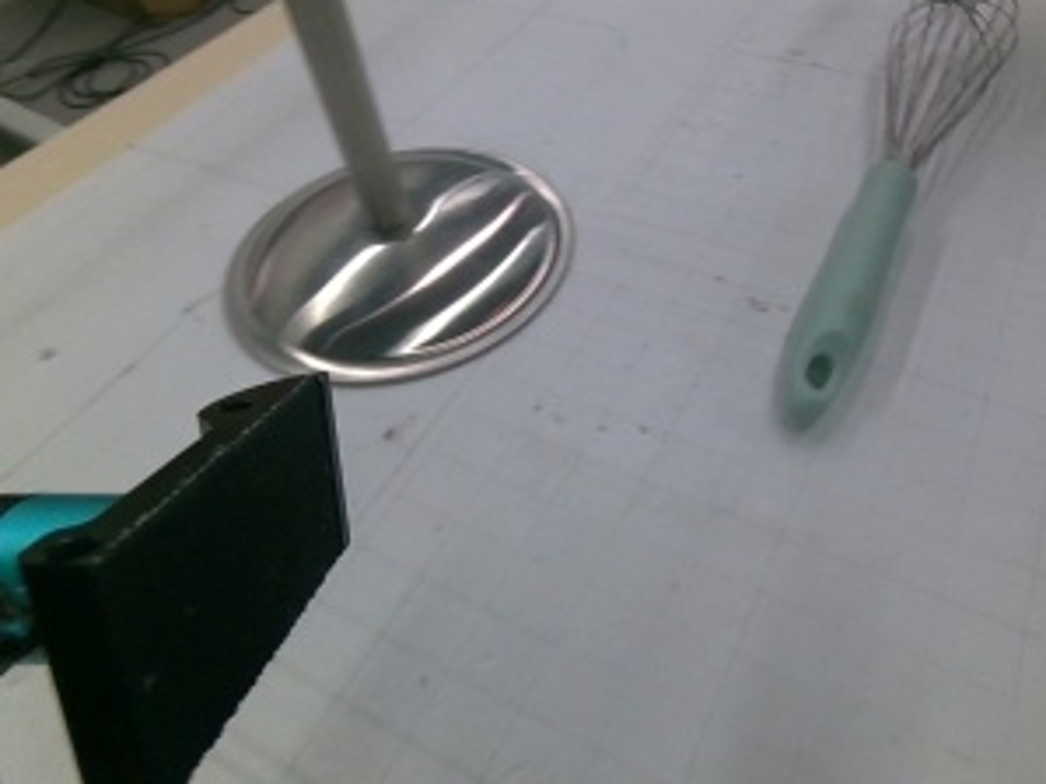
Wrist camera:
In screen terms, is the mint-green handle up or down from the whisk?
A) down
B) up
Answer:
A)
To get to the mint-green handle, which way along the depth axis does the whisk move, closer to the camera or farther from it?
A) closer
B) farther
Answer:
A)
Is the mint-green handle over 1 cm across?
A) No
B) Yes
Answer:
B)
